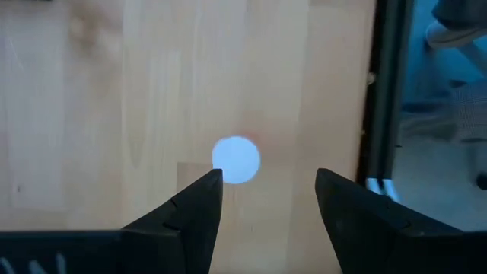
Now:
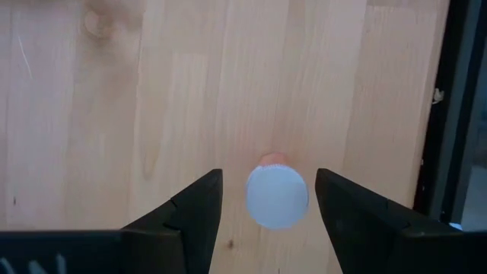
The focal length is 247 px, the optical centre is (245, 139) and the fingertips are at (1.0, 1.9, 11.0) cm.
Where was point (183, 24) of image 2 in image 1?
[158, 26]
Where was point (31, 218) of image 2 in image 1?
[35, 202]
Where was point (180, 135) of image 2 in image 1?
[162, 126]
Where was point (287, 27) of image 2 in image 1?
[245, 26]
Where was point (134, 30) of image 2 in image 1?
[115, 33]
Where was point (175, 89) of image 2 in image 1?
[155, 84]
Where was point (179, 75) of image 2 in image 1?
[157, 72]
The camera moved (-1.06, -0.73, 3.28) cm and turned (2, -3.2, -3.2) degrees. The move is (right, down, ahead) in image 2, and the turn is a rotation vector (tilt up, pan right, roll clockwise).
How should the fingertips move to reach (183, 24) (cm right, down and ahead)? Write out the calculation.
Match in image 1: (158, 26)
Lens distortion: small, but the shift is too small to rely on once the turn is undone
Depth: about 16.1 cm
Right of the camera = (x - centre x) * depth / focal length = (183 - 245) * 16.1 / 247 = -4.0 cm
Down from the camera = (y - centre y) * depth / focal length = (24 - 139) * 16.1 / 247 = -7.5 cm
From the fingertips = (right, down, depth) - fingertips = (-4.0, -7.5, 16.1) - (1.0, 1.9, 11.0) = (-5.0, -9.4, 5.1) cm
Would the fingertips close on that exact spot? no
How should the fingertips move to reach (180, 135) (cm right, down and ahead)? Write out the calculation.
Match in image 1: (162, 126)
Lens distortion: small
With the camera's turn undone = (162, 126) rotated by (-2, 3.2, 3.2) degrees = (178, 131)
Parallax in y = 131 - 135 = -4 px, too small to triangulate
Depth: about 16.6 cm
Right of the camera = (x - centre x) * depth / focal length = (180 - 245) * 16.6 / 247 = -4.4 cm
Down from the camera = (y - centre y) * depth / focal length = (135 - 139) * 16.6 / 247 = -0.3 cm
From the fingertips = (right, down, depth) - fingertips = (-4.4, -0.3, 16.6) - (1.0, 1.9, 11.0) = (-5.4, -2.2, 5.6) cm
Would the fingertips close on that exact spot? no
